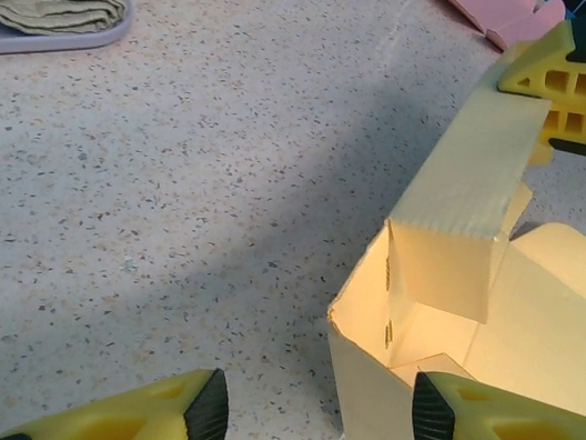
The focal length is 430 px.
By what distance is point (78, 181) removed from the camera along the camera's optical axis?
230 mm

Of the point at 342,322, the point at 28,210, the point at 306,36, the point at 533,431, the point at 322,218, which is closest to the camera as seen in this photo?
the point at 533,431

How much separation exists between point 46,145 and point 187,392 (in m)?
0.207

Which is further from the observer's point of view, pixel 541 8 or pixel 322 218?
pixel 541 8

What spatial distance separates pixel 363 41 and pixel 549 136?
226mm

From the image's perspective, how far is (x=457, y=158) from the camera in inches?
6.87

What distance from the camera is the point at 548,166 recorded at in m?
0.376

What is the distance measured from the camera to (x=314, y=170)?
0.938 feet

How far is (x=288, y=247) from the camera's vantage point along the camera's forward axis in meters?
0.247

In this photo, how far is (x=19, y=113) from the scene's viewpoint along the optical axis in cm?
24.2

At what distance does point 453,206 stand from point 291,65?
0.739ft

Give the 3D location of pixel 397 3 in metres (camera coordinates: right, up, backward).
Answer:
(0.109, 0.225, -0.450)

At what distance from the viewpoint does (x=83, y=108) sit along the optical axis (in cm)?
25.7

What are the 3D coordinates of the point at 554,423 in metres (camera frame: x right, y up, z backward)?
(0.041, -0.032, -0.064)

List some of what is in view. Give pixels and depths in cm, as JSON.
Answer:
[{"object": "raised wall", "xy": [464, 202], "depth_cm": 15.4}]

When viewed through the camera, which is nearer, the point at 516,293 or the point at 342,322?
the point at 342,322

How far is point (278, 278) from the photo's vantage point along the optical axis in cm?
23.4

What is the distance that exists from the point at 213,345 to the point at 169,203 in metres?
0.082
